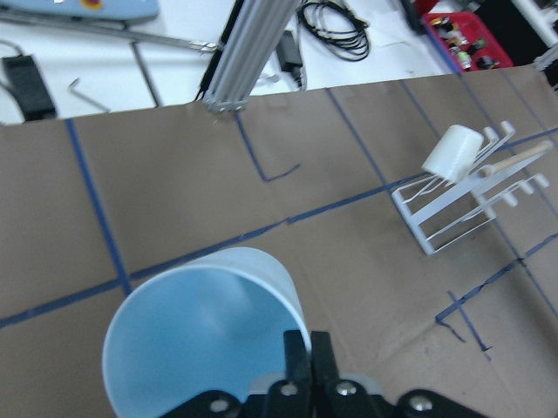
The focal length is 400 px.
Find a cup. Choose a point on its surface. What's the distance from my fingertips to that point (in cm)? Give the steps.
Where the fingertips would meet: pixel (312, 355), depth: about 16.0 cm
Cup: pixel (450, 160), depth: about 60.8 cm
Forward = object depth - fingertip depth = 60.8 - 16.0 = 44.8 cm
Right of the fingertips: about 24.2 cm
Down from the fingertips: about -13.3 cm
Distance = sqrt(forward^2 + right^2 + down^2) = sqrt(44.8^2 + 24.2^2 + (-13.3)^2) = 52.6 cm
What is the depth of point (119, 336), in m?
0.159
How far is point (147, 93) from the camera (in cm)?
65.1
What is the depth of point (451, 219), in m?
0.728
